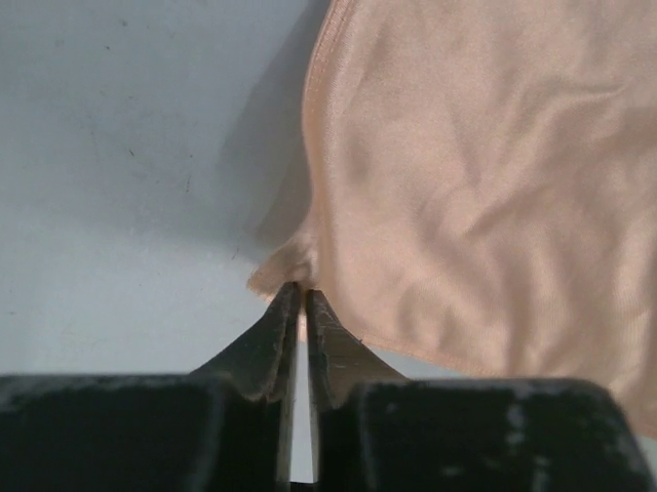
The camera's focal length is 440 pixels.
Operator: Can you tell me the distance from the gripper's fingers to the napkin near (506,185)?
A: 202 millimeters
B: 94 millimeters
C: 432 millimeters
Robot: B
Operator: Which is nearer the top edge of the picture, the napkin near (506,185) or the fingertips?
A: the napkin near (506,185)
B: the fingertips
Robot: A
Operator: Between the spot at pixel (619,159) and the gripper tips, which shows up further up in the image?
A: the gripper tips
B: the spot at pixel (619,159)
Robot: B
